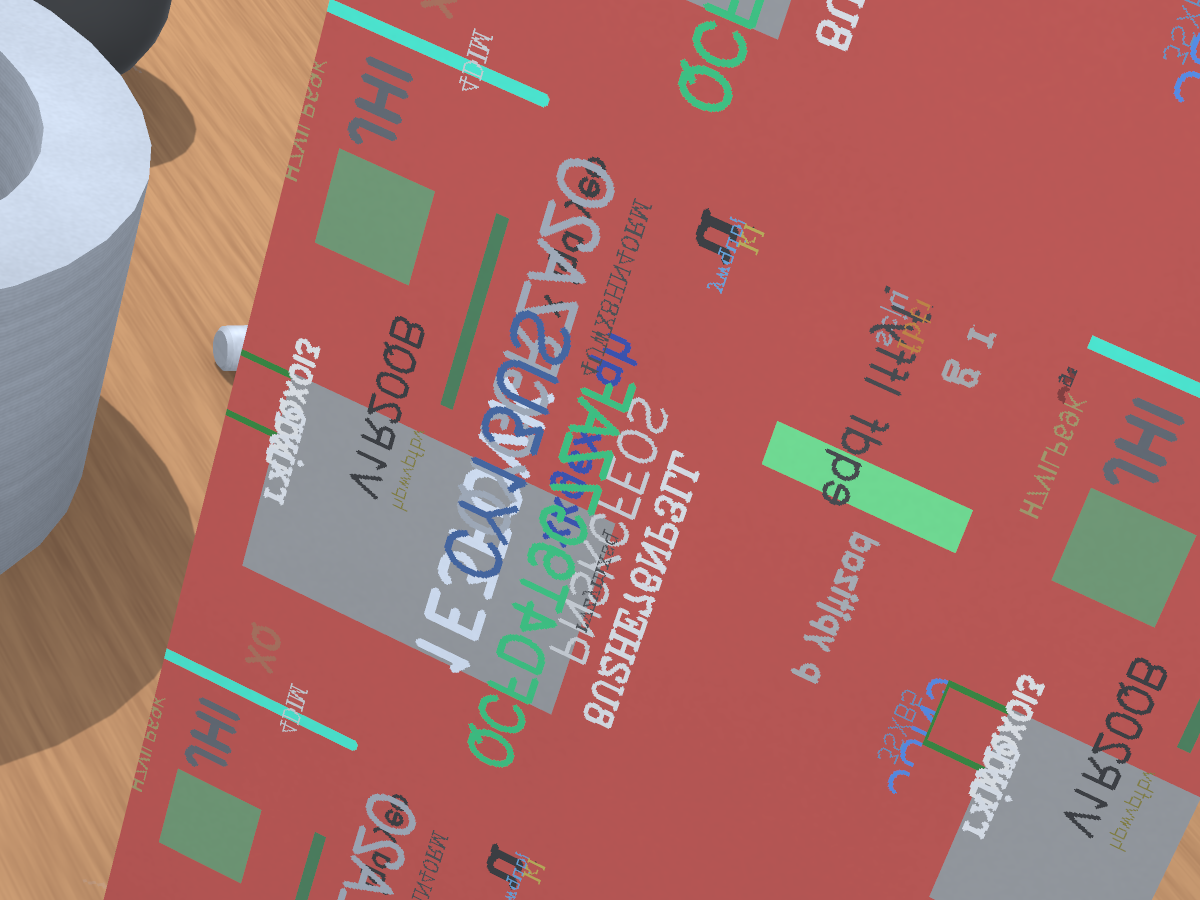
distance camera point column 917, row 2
approx. 254 mm
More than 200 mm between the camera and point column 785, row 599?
yes
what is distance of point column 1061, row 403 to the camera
approx. 264 mm
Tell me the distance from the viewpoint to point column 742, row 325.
approx. 272 mm
